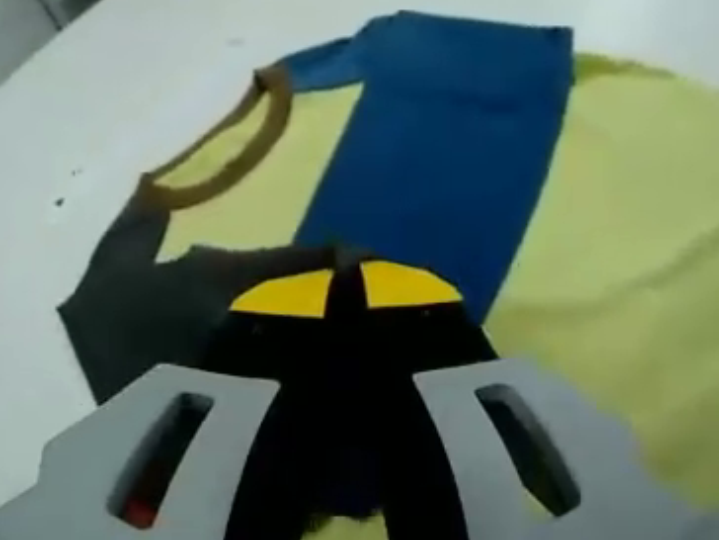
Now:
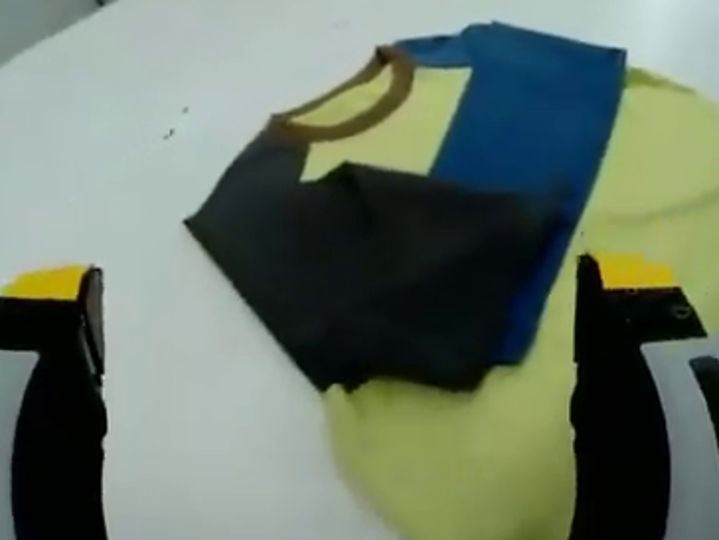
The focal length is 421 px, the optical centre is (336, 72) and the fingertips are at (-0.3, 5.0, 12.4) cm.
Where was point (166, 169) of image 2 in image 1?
[54, 245]
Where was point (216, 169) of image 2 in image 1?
[91, 244]
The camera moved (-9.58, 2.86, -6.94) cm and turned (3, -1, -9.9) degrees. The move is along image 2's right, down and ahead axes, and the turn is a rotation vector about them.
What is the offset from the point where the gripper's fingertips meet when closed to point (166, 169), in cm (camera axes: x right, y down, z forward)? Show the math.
Match in image 1: (54, 245)
Lens distortion: too large to triangulate
Depth by eye ≈ 32.1 cm
Right of the camera ≈ -14.0 cm
Down from the camera ≈ 8.0 cm
From the fingertips = (right, down, depth) - fingertips = (-14.0, 8.0, 32.1) - (-0.3, 5.0, 12.4) = (-13.7, 3.0, 19.7) cm
Between the fingers? no
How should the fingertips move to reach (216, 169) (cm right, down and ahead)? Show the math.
Match in image 1: (91, 244)
Lens distortion: too large to triangulate
Depth by eye ≈ 31.1 cm
Right of the camera ≈ -9.3 cm
Down from the camera ≈ 7.5 cm
From the fingertips = (right, down, depth) - fingertips = (-9.3, 7.5, 31.1) - (-0.3, 5.0, 12.4) = (-9.0, 2.5, 18.7) cm
Between the fingers? no
